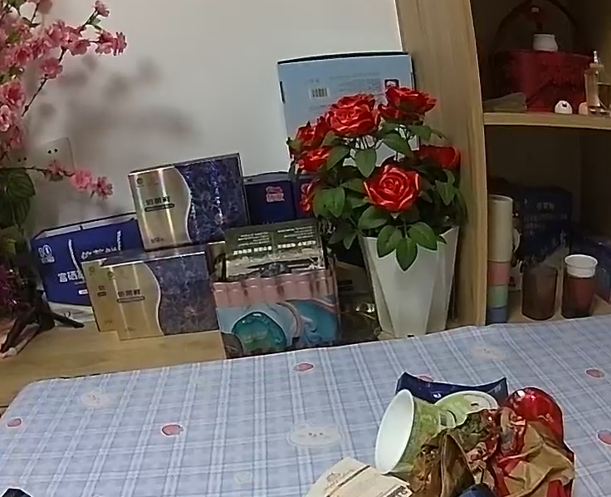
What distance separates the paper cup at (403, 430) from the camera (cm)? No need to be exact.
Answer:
48 cm
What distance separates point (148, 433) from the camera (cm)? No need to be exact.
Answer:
62 cm
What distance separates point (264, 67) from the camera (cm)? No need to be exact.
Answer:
107 cm
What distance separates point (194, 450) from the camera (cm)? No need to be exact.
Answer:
58 cm
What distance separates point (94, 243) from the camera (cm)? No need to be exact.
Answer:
105 cm
